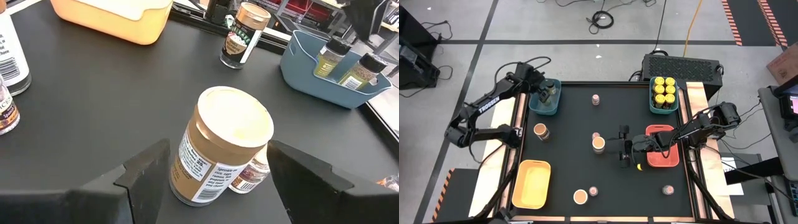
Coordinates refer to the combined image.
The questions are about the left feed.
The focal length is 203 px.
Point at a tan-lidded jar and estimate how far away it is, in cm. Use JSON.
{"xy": [225, 146], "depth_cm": 12.8}
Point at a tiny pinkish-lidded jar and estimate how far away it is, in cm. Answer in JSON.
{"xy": [251, 175], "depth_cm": 20.1}
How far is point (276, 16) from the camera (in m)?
2.078
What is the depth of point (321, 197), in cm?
6.5
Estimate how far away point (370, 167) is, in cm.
32.8
